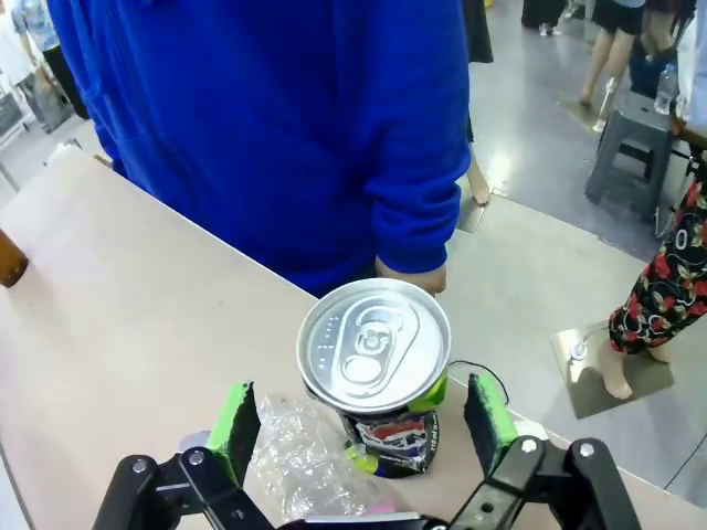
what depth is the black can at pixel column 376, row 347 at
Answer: 12.9 centimetres.
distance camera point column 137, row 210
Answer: 39.9 centimetres.
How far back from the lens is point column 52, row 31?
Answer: 242.6 centimetres.
